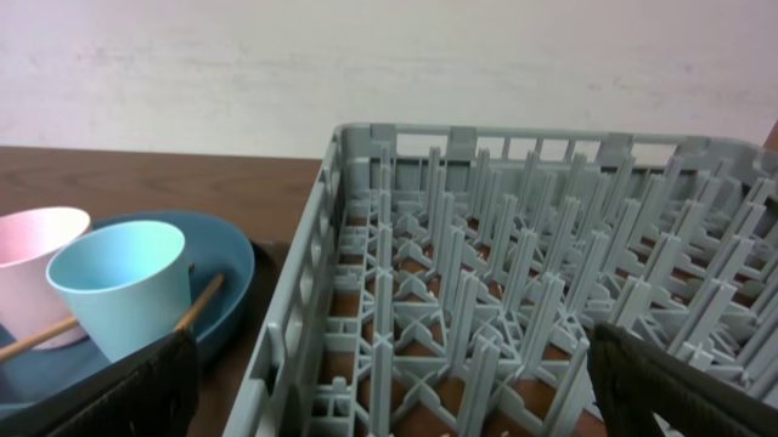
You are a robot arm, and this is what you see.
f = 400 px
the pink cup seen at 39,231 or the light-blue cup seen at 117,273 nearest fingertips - The light-blue cup.
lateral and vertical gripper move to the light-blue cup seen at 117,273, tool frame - Left: 7.6 inches / down: 3.3 inches.
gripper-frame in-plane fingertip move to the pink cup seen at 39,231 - Left: 10.3 inches / down: 2.4 inches.
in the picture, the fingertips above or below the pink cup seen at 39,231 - Below.
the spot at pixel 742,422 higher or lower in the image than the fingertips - Lower.
